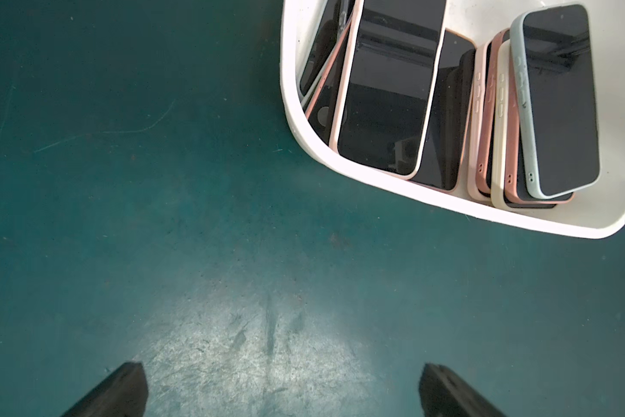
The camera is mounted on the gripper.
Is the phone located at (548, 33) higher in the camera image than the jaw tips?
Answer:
Yes
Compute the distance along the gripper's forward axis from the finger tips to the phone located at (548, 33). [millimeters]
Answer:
Approx. 231 millimeters
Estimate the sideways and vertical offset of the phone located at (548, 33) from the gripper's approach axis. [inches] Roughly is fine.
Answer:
9 inches right and 4 inches up
